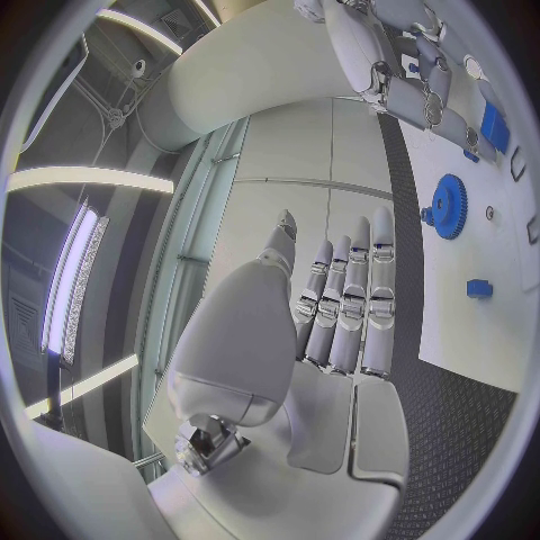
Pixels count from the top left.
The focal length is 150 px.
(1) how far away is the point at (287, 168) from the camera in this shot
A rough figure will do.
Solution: approximately 112 cm
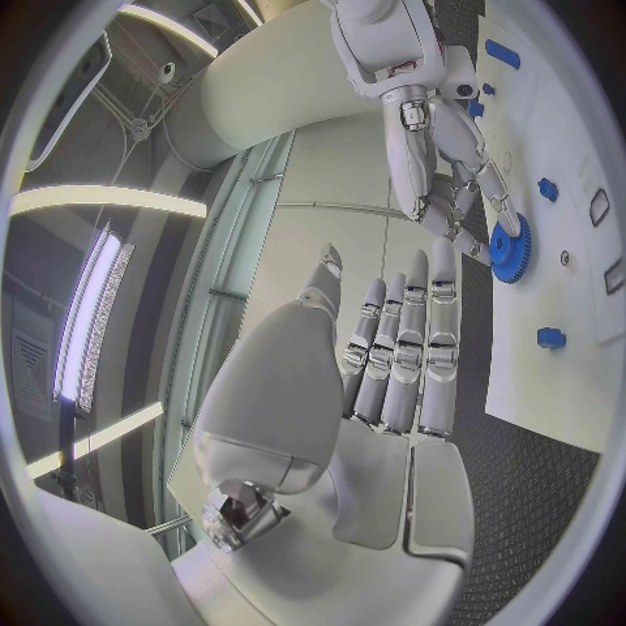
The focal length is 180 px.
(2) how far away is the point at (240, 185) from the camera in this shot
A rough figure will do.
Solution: approximately 189 cm
